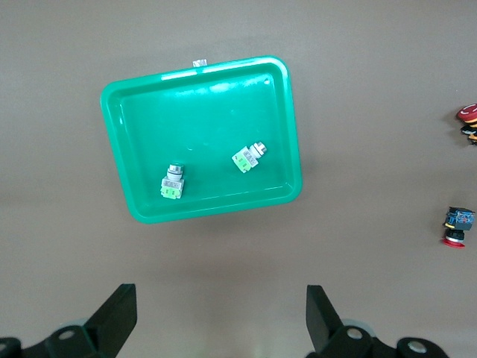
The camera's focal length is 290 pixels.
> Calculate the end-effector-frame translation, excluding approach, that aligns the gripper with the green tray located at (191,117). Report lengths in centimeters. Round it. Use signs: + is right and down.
(-8, -15)
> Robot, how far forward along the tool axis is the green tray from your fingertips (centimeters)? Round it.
38
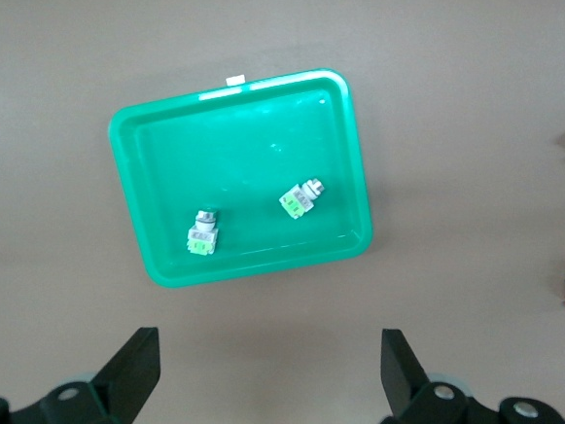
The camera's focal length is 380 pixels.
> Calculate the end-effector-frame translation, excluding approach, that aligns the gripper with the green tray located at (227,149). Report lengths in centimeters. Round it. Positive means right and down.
(-9, -9)
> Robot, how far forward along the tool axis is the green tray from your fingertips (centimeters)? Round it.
39
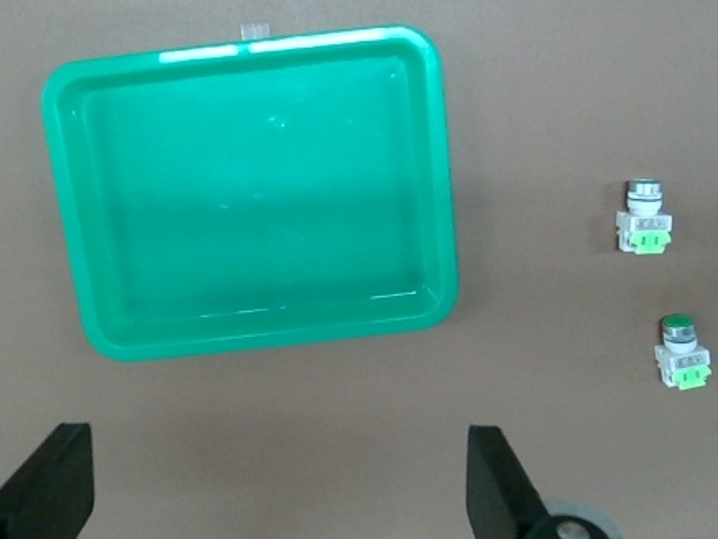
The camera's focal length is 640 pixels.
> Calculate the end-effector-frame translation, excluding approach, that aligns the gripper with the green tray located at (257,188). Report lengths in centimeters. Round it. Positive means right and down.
(-5, -4)
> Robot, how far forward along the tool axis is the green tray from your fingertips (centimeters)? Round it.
41
